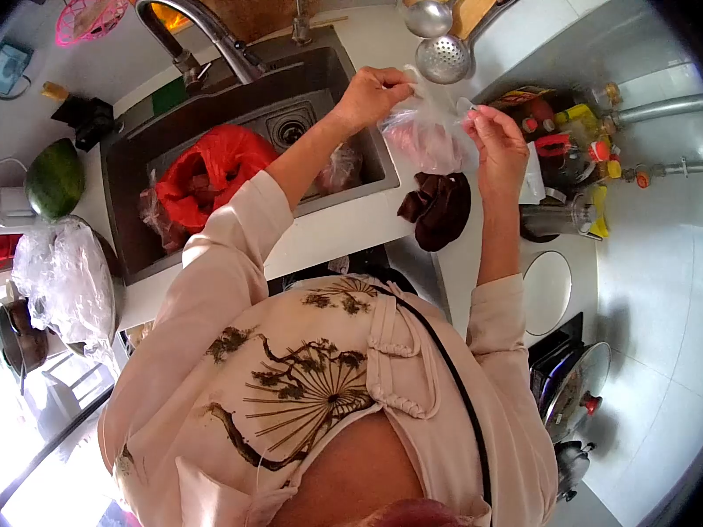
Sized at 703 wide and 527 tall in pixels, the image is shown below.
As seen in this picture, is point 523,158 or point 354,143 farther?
point 354,143

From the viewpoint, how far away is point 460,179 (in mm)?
491

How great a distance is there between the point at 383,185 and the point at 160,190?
1.699 feet

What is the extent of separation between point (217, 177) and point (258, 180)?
1.001 feet

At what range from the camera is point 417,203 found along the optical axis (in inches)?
20.44

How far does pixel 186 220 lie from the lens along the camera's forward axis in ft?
1.69

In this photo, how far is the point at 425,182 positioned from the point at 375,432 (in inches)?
18.37

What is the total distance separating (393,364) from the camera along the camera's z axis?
0.726 feet

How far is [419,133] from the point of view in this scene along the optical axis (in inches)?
15.06

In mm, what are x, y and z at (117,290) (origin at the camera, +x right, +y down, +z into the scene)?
(-543, 60, 448)

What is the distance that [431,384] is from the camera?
0.20m

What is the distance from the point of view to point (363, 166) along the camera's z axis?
64.5 cm

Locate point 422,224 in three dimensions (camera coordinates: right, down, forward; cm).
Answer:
(13.7, -7.5, 50.2)

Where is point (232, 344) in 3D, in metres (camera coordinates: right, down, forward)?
(-0.093, 0.064, 0.192)

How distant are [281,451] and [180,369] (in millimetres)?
87

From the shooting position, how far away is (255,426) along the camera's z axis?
136mm

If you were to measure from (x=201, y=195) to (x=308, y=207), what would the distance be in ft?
1.25

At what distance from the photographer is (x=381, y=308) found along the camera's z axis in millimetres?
275

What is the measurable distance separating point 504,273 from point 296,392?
0.967 feet
